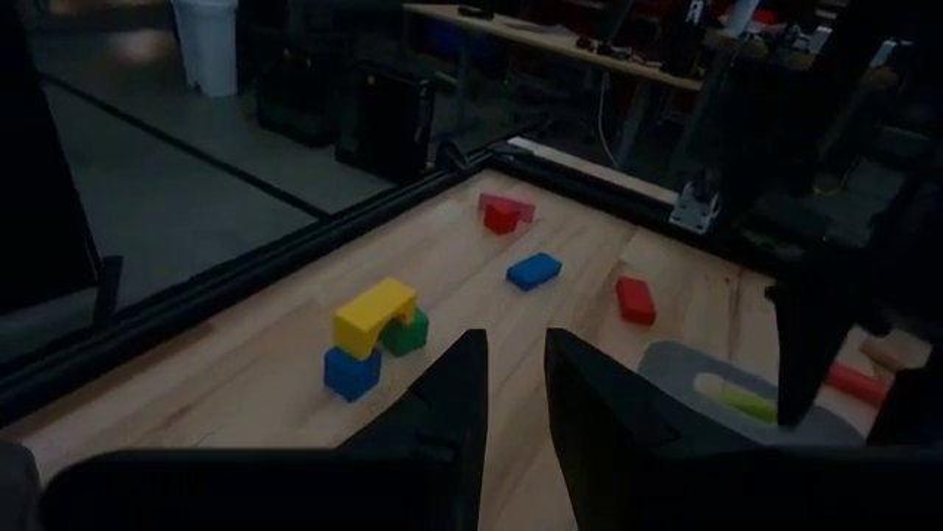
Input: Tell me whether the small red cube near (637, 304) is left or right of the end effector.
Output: right
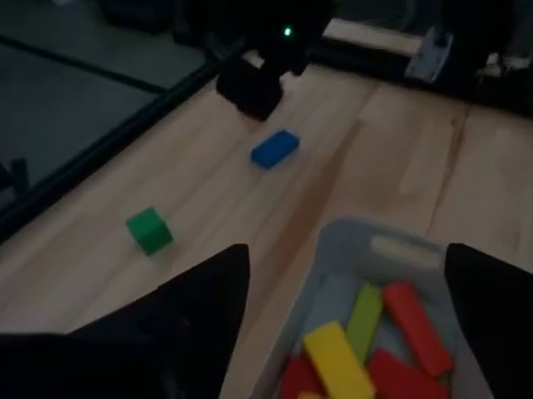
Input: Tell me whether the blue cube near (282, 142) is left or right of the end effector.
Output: left
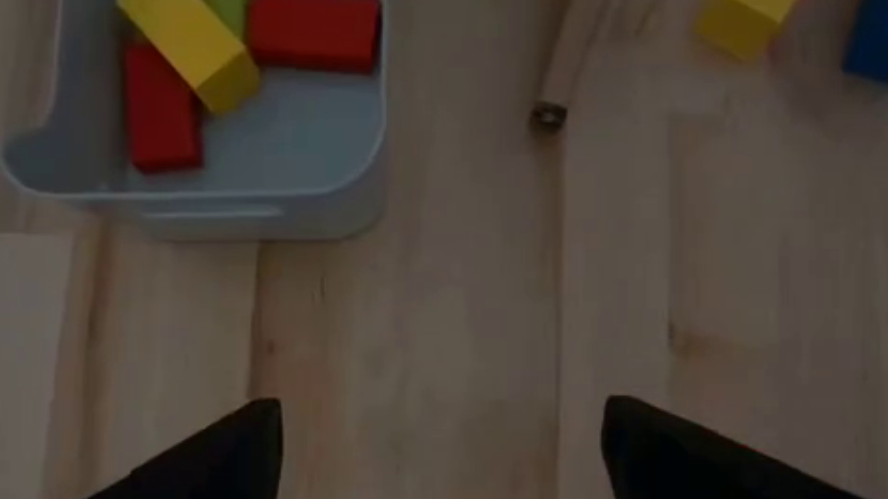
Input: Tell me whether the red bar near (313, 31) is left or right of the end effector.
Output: left
